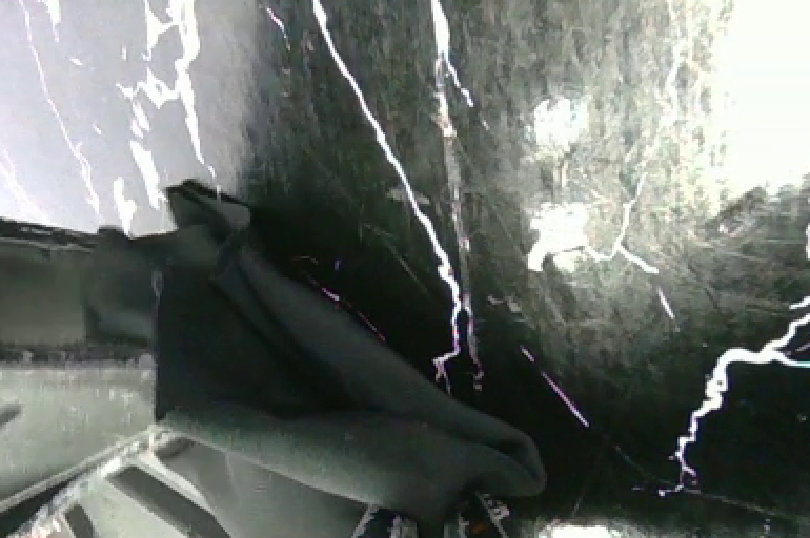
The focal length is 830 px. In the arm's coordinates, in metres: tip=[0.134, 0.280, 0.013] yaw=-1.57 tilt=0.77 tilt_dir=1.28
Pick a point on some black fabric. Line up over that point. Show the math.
Black fabric: pixel (270, 375)
Where the gripper would land: (447, 485)
Error right in the image: about -0.024 m
Error up in the image: about 0.024 m
Image right, in the arm's axes = (cos(yaw), sin(yaw)) = (cos(-1.57), sin(-1.57)) = (0.001, -1.000)
Image up, in the arm's axes = (-sin(yaw), cos(yaw)) = (1.000, 0.001)
Move = error right * image right + error up * image up = -0.024 * (0.001, -1.000) + 0.024 * (1.000, 0.001) = (0.024, 0.024) m
Target = tip + move = (0.134, 0.280) + (0.024, 0.024) = (0.158, 0.304) m
Distance to move = sqrt(0.024^2 + 0.024^2) = 0.034 m
Lined up already (within 0.02 m)? 0.034 >= 0.02, so no
